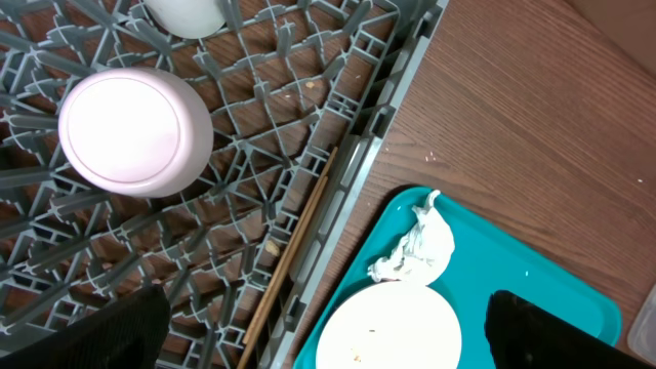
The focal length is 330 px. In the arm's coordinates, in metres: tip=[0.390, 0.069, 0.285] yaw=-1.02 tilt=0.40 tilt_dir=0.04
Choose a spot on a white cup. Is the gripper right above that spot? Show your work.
White cup: pixel (135, 121)
Where the gripper would land: (276, 189)
Gap right in the picture ≈ -0.112 m
Gap up in the picture ≈ 0.065 m
Picture right, in the arm's axes = (cos(yaw), sin(yaw)) = (cos(-1.02), sin(-1.02)) = (0.523, -0.852)
Picture up, in the arm's axes = (-sin(yaw), cos(yaw)) = (0.852, 0.523)
Move = gap right * picture right + gap up * picture up = -0.112 * (0.523, -0.852) + 0.065 * (0.852, 0.523) = (-0.003, 0.129) m
Goal = tip + move = (0.390, 0.069) + (-0.003, 0.129) = (0.387, 0.198) m
Length of the move = sqrt((-0.003)^2 + 0.129^2) = 0.129 m
Lined up (within 0.02 m)? 0.129 >= 0.02, so no
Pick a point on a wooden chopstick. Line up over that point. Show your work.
Wooden chopstick: pixel (258, 321)
Where the gripper would land: (276, 189)
Gap right in the picture ≈ -0.022 m
Gap up in the picture ≈ -0.151 m
Picture right, in the arm's axes = (cos(yaw), sin(yaw)) = (cos(-1.02), sin(-1.02)) = (0.523, -0.852)
Picture up, in the arm's axes = (-sin(yaw), cos(yaw)) = (0.852, 0.523)
Move = gap right * picture right + gap up * picture up = -0.022 * (0.523, -0.852) + (-0.151) * (0.852, 0.523) = (-0.140, -0.060) m
Goal = tip + move = (0.390, 0.069) + (-0.140, -0.060) = (0.250, 0.009) m
Length of the move = sqrt((-0.140)^2 + (-0.060)^2) = 0.152 m
Lined up before the move (within 0.02 m)? 0.152 >= 0.02, so no
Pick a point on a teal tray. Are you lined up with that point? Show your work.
Teal tray: pixel (495, 264)
Where the gripper would land: (276, 189)
Gap right in the picture ≈ 0.287 m
Gap up in the picture ≈ -0.107 m
Picture right, in the arm's axes = (cos(yaw), sin(yaw)) = (cos(-1.02), sin(-1.02)) = (0.523, -0.852)
Picture up, in the arm's axes = (-sin(yaw), cos(yaw)) = (0.852, 0.523)
Move = gap right * picture right + gap up * picture up = 0.287 * (0.523, -0.852) + (-0.107) * (0.852, 0.523) = (0.059, -0.300) m
Goal = tip + move = (0.390, 0.069) + (0.059, -0.300) = (0.449, -0.231) m
Length of the move = sqrt(0.059^2 + (-0.300)^2) = 0.306 m
Lined up (within 0.02 m)? 0.306 >= 0.02, so no
